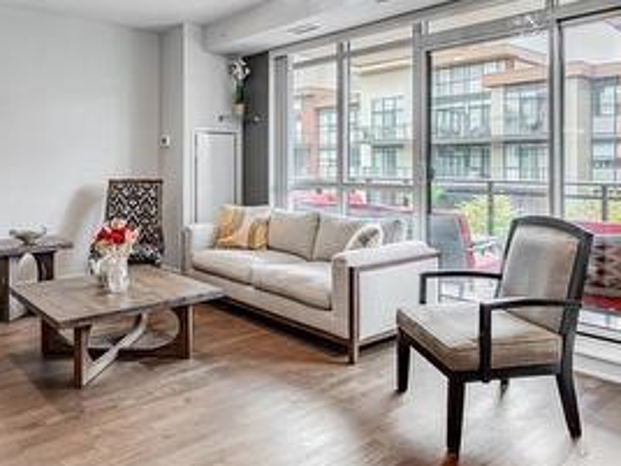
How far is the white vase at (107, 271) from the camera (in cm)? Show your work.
Edges: (90, 269), (128, 269)
Real size ≈ 24.6 cm
Size in pixels = 128 - 90 = 38 px
Focal length ≈ 540 px
Depth = focal length * real size / size in pixels = 540 * 24.6 / 38 = 349.6 cm
